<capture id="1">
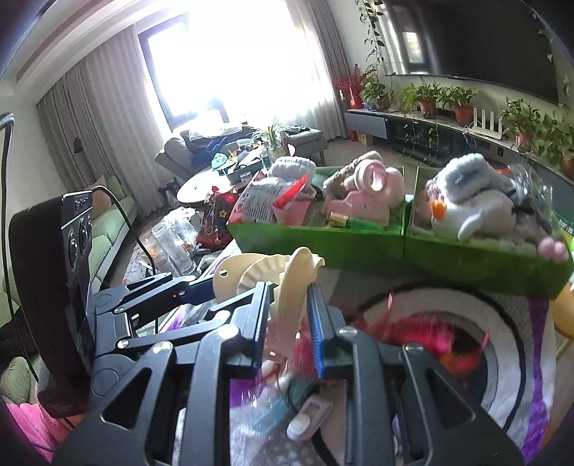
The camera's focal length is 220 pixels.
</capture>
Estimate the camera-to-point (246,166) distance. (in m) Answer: Roughly 1.0 m
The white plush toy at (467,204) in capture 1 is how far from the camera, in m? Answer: Roughly 0.2 m
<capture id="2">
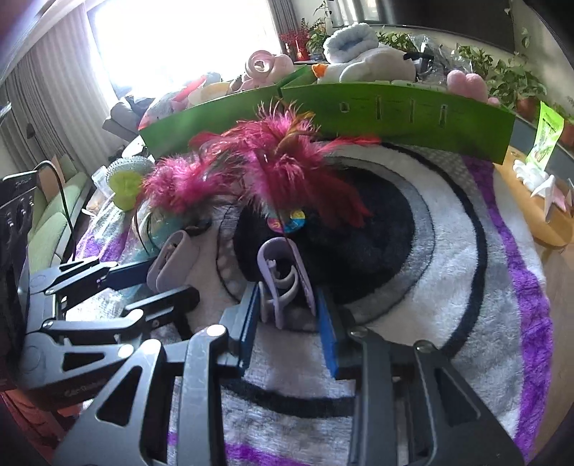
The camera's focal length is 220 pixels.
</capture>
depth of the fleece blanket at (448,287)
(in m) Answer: Roughly 0.1 m
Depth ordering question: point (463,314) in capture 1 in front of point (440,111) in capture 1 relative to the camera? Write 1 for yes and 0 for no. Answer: 1
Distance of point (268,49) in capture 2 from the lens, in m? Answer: Roughly 1.9 m
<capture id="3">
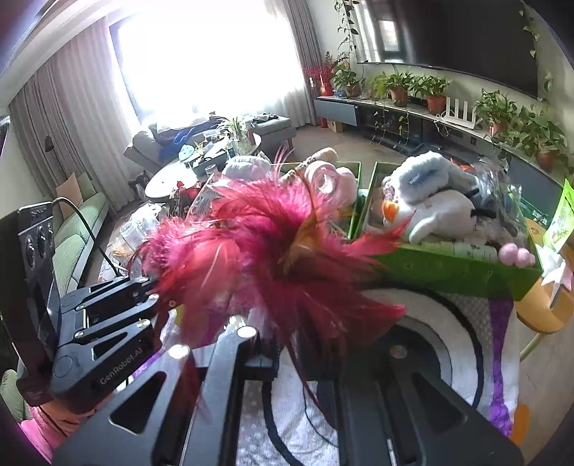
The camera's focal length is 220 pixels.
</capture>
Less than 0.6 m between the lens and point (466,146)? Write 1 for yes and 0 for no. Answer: 0
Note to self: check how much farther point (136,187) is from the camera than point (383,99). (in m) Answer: Roughly 0.5 m
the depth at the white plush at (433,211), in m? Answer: Roughly 0.2 m
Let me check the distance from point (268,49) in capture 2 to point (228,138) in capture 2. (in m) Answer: Roughly 2.8 m
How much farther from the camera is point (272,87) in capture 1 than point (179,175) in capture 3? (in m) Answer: 1.1 m
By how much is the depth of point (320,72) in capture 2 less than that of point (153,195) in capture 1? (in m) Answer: 2.1 m
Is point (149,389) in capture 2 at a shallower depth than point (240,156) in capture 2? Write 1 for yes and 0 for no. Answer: 1
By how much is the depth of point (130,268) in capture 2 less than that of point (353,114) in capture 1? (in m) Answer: 1.9 m
